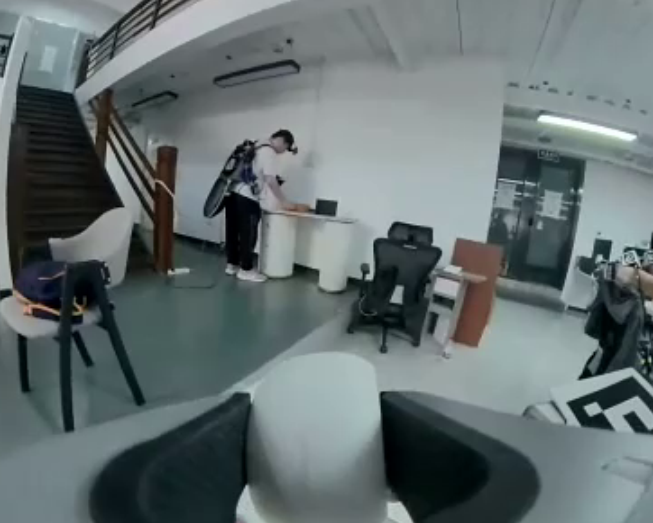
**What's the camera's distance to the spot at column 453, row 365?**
~79.9 in.

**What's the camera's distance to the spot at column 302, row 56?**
~104.6 in.

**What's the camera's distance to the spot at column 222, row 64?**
~110.9 in.

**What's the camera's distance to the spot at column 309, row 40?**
~91.6 in.

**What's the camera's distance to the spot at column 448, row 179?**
~96.3 in.

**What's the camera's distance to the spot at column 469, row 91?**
~86.6 in.

